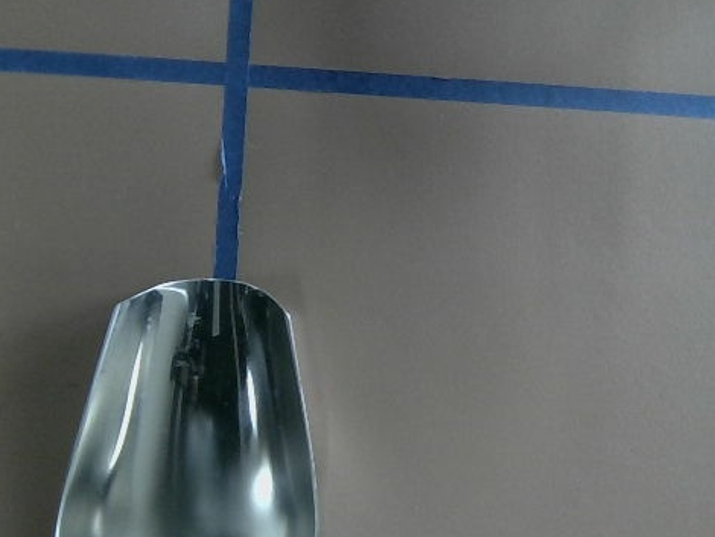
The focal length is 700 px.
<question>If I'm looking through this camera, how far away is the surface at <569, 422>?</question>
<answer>About 309 millimeters from the camera.</answer>
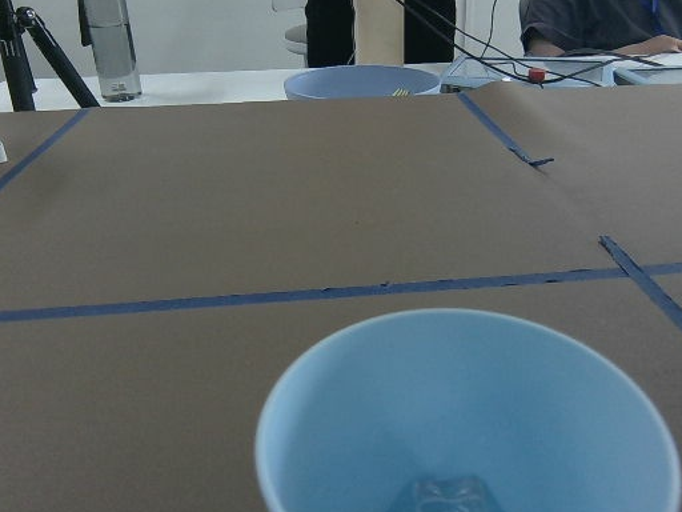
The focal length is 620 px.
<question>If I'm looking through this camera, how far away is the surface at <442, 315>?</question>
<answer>About 175 millimeters from the camera.</answer>
